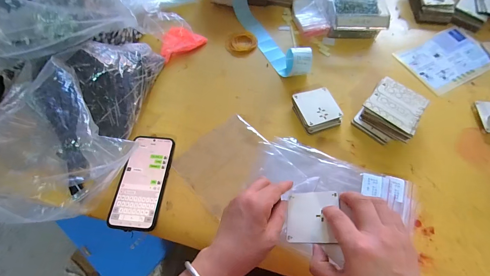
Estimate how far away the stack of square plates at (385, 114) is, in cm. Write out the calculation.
Opposite edges: (409, 88), (375, 140)
Real size across the view ≈ 11.8 cm
Size in the image = √((409 - 375)² + (140 - 88)²) = 62 px
Focal length ≈ 260 px
Distance from the camera = focal length · real size / size in the image = 260 · 11.8 / 62 = 49.5 cm
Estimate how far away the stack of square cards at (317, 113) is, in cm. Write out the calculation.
Opposite edges: (297, 116), (336, 103)
Real size across the view ≈ 8.1 cm
Size in the image = √((336 - 297)² + (116 - 103)²) = 41 px
Distance from the camera = focal length · real size / size in the image = 260 · 8.1 / 41 = 51.4 cm
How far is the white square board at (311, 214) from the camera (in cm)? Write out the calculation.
Opposite edges: (287, 207), (339, 207)
Real size across the view ≈ 7.3 cm
Size in the image = 339 - 287 = 52 px
Distance from the camera = focal length · real size / size in the image = 260 · 7.3 / 52 = 36.5 cm
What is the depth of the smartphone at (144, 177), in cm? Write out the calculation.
Opposite edges: (153, 136), (128, 231)
Real size across the view ≈ 16.6 cm
Size in the image = √((153 - 128)² + (231 - 136)²) = 98 px
Distance from the camera = focal length · real size / size in the image = 260 · 16.6 / 98 = 44.0 cm
